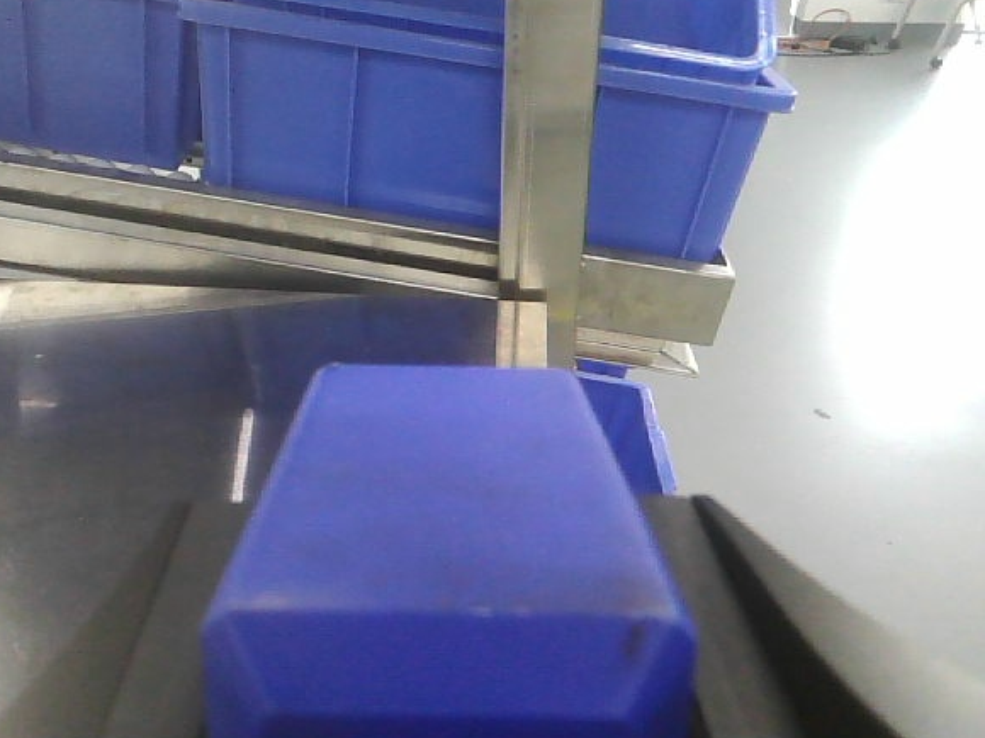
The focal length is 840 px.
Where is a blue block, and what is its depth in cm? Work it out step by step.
Position in the image: (447, 591)
Opposite edges: (231, 564), (661, 564)
Span in pixels = 661 - 231 = 430 px
Actual span ≈ 3.9 cm
Distance from the camera = focal length × actual span / span in pixels = 840 × 3.9 / 430 = 7.6 cm
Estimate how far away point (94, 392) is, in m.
0.553
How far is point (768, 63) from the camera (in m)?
0.635
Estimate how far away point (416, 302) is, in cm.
67.0
